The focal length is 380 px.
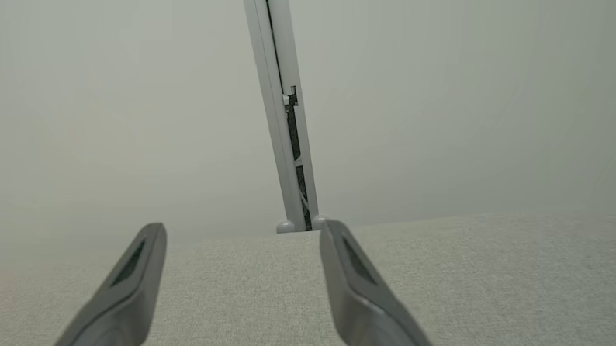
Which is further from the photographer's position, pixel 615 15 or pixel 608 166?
pixel 608 166

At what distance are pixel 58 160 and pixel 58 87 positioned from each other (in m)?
0.156

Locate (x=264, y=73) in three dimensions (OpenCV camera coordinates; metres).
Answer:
(-0.075, -0.172, 0.661)

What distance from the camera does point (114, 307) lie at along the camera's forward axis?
0.075m

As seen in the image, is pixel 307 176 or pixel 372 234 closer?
pixel 372 234

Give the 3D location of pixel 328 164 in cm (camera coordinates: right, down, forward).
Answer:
(3.7, -1.5, 73.3)

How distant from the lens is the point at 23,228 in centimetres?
77.6

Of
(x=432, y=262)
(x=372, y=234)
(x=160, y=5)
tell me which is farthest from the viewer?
(x=160, y=5)

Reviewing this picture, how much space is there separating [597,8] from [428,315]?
0.549 metres

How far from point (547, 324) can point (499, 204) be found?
1.567 ft

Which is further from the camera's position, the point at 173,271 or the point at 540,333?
the point at 173,271

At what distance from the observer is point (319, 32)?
0.637 m

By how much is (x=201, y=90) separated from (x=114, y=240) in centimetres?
39.3

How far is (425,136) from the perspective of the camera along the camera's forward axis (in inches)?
27.64

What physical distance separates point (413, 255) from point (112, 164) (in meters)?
0.591

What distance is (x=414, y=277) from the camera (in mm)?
366

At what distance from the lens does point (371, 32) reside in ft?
2.084

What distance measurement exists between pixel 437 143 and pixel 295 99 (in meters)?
0.253

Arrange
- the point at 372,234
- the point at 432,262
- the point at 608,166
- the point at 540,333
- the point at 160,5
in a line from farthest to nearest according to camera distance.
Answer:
the point at 608,166 → the point at 160,5 → the point at 372,234 → the point at 432,262 → the point at 540,333

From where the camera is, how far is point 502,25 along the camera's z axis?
0.624 meters

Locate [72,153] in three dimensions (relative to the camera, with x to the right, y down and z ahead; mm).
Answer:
(-471, -40, 708)

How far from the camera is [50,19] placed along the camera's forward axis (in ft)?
1.987

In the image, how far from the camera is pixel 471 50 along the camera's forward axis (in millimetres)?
641
